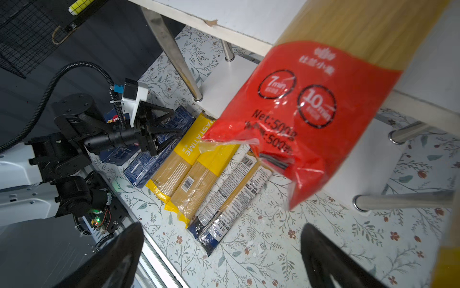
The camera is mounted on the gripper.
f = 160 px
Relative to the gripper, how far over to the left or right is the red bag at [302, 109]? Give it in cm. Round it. right by 4cm
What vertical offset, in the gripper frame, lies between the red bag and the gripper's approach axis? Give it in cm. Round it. up by 6cm
